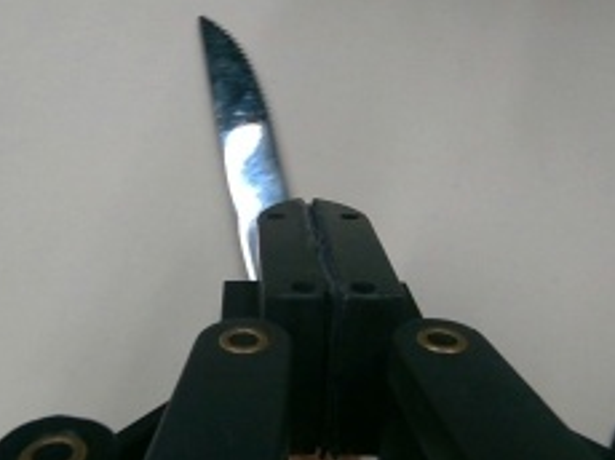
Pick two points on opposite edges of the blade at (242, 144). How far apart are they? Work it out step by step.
Real size ≈ 1.3 cm
Opposite edges: (223, 149), (270, 139)
Size in the image = sqrt((270 - 223)^2 + (149 - 139)^2) = 48 px
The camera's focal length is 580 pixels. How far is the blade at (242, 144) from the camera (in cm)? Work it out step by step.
Depth = focal length * real size / size in the image = 580 * 1.3 / 48 = 15.7 cm
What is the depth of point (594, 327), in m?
0.130
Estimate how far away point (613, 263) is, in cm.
13.6
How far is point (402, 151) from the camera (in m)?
0.155
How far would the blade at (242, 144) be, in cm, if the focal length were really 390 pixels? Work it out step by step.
Depth = focal length * real size / size in the image = 390 * 1.3 / 48 = 10.6 cm
